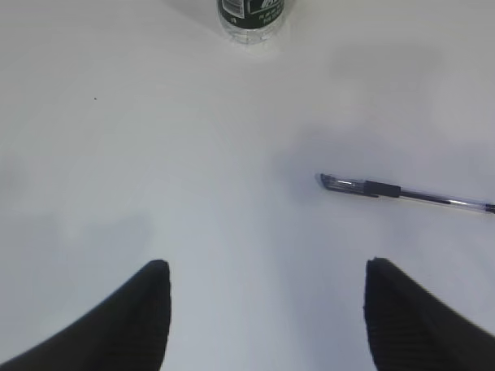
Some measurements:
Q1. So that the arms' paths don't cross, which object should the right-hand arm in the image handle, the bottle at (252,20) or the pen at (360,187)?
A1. the pen

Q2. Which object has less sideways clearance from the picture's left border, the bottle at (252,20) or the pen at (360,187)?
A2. the bottle

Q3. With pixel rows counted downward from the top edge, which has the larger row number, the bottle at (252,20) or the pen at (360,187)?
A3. the pen

